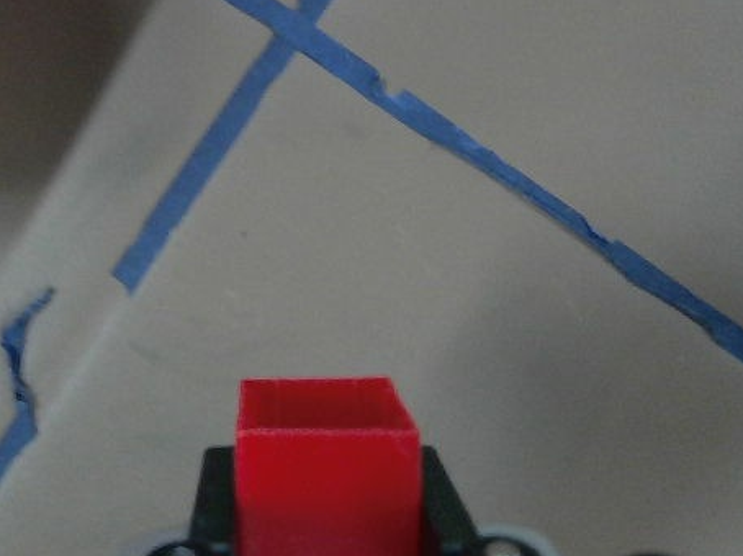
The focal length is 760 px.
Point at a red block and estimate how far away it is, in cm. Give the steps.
Position in the image: (328, 448)
Edge pixels: (236, 494), (419, 494)
Size in the image = 419 - 236 = 183 px
Physical size ≈ 3.2 cm
Depth = focal length · physical size / size in the image = 760 · 3.2 / 183 = 13.3 cm
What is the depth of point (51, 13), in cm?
25.3
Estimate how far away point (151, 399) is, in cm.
26.0
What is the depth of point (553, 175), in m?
0.26
